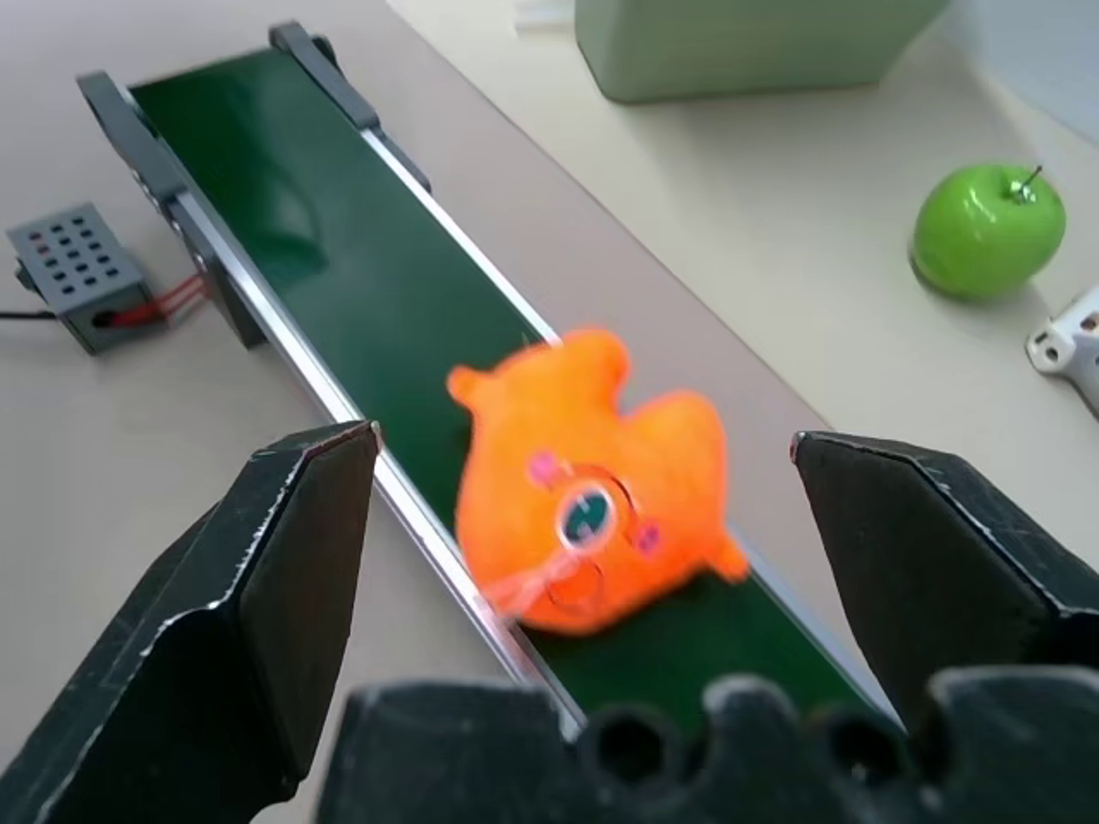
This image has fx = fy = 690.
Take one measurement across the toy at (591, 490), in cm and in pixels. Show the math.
True size ≈ 8.7 cm
Edge pixels: (548, 344), (628, 612)
Size in pixels = √((628 - 548)² + (612 - 344)²) = 280 px
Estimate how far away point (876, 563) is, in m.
0.08
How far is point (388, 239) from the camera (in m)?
0.29
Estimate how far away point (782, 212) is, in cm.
44.3
